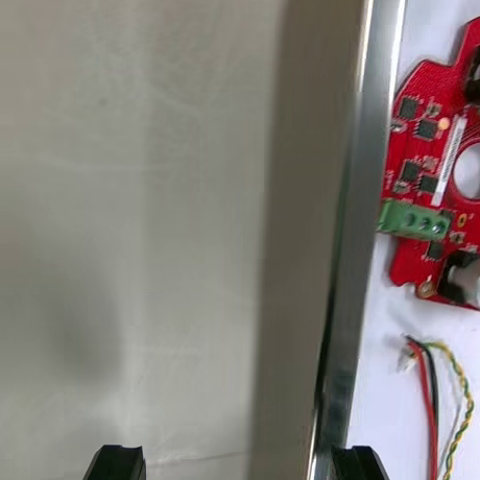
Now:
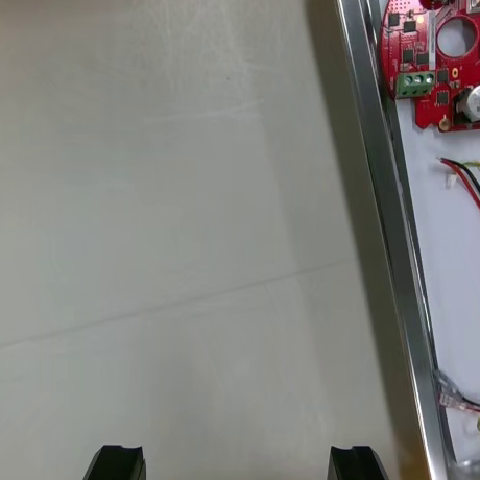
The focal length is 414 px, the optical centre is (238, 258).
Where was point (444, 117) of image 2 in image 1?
[428, 278]
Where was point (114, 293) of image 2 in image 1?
out of view
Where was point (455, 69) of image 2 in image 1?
[464, 215]
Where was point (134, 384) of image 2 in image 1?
out of view
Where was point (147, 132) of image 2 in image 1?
out of view
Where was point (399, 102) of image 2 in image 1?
[378, 237]
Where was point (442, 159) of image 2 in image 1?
[407, 337]
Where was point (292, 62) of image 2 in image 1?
[233, 114]
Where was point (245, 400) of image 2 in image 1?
out of view
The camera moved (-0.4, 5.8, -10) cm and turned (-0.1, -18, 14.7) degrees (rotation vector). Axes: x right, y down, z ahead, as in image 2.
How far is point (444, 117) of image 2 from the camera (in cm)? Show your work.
Same point in image 1: (428, 278)
Lens distortion: small
Without the rotation = (428, 278) rotated by (0.1, 18, -14.7) degrees = (616, 202)
Disparity in x = 616 − 444 = 172 px
Pixels from centre = 616 − 238 = 378 px
Depth = (focal length × move right − pixels from centre × move ahead) ÷ disparity = (414 × (-0.4) − 378 × (-10)) ÷ 172 = (-165.6 − (-3780)) ÷ 172 = 3614.4 ÷ 172 = 21.0 cm
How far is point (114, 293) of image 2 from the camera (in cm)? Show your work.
Same point in image 1: out of view, so can't triangulate
Depth ≈ 22.3 cm
